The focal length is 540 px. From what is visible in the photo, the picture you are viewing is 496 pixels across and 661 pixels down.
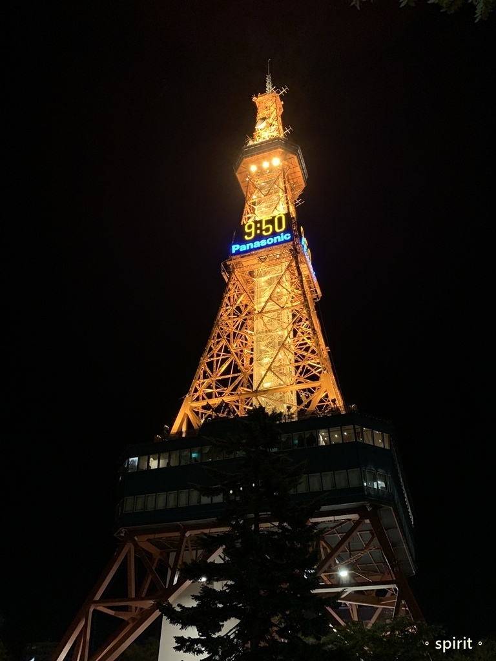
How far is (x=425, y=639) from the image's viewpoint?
2258 centimetres

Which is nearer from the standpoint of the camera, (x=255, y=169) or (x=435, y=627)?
(x=435, y=627)

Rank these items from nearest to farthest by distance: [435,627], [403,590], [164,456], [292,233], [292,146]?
[435,627] → [403,590] → [164,456] → [292,233] → [292,146]

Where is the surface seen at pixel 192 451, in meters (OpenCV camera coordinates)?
(-4.09, 8.96, 40.03)

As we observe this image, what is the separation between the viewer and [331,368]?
1852 inches

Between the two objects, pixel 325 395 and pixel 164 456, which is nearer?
pixel 164 456

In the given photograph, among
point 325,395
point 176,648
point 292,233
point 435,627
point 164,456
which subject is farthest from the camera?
point 292,233

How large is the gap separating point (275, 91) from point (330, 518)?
61.6 meters

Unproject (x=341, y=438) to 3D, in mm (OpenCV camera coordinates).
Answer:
(6448, 7423, 37125)

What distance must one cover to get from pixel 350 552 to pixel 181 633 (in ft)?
44.3

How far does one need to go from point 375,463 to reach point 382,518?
389cm

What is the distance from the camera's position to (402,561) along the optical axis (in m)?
41.0

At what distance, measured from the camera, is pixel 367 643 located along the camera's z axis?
22359 millimetres

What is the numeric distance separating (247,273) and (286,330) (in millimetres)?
10012

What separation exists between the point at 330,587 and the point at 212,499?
9729mm

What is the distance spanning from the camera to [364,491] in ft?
112

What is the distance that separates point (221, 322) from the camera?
54.9 m

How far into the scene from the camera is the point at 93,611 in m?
37.8

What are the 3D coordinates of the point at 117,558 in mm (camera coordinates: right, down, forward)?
(-9126, 15885, 37750)

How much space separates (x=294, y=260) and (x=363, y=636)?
3914cm

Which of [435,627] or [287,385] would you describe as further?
[287,385]

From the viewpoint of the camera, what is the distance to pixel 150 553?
4244 centimetres

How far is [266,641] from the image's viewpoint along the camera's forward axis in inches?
674
